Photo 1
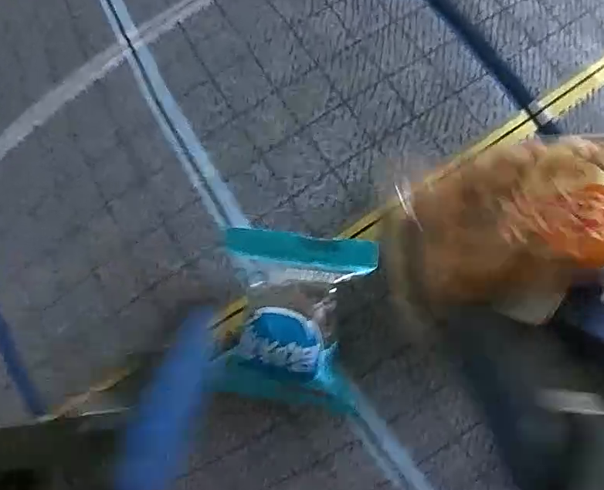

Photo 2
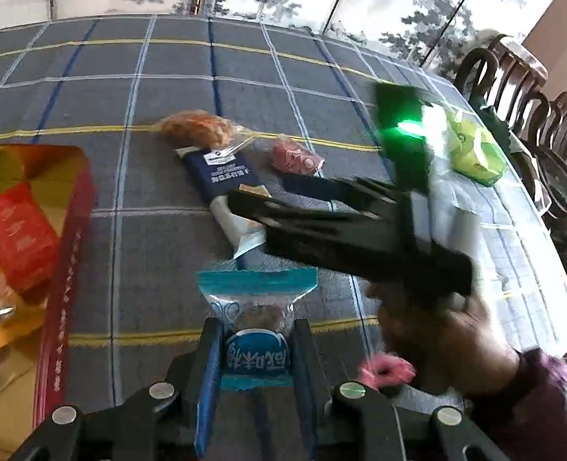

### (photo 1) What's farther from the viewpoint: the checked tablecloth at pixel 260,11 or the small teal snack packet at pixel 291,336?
the checked tablecloth

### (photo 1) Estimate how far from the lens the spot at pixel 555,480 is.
approx. 0.064 m

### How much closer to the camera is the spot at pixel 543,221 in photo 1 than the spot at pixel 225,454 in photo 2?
0.072 m

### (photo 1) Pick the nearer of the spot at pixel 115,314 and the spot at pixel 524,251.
the spot at pixel 524,251

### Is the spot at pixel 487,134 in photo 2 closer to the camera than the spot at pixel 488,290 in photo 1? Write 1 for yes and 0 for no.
0

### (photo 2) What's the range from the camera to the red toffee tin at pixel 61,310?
approx. 0.176 m

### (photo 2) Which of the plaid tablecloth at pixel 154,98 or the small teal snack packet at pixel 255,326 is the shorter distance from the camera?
the small teal snack packet

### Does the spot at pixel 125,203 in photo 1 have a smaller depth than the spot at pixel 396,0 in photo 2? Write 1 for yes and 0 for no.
1

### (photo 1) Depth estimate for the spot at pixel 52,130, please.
approx. 0.166 m

